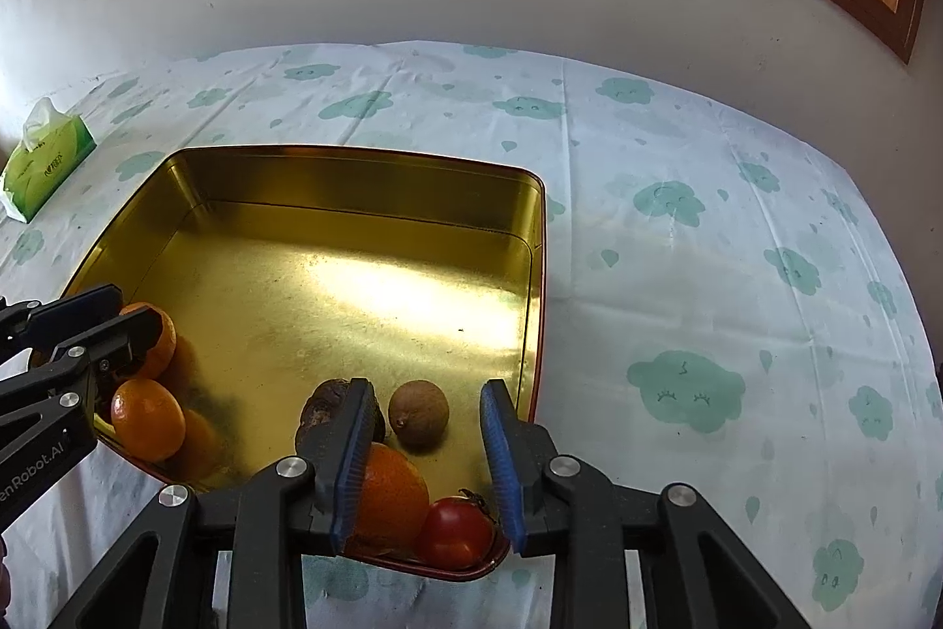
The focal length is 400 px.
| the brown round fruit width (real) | 25 millimetres |
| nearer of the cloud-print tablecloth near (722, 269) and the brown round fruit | the brown round fruit |
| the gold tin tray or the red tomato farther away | the gold tin tray |
